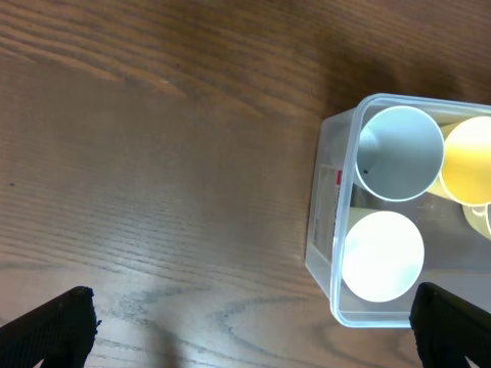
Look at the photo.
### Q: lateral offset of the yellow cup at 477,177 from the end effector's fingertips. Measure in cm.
right by 21.1

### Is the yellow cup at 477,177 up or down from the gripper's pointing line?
down

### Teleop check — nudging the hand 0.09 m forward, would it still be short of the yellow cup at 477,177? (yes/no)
Yes

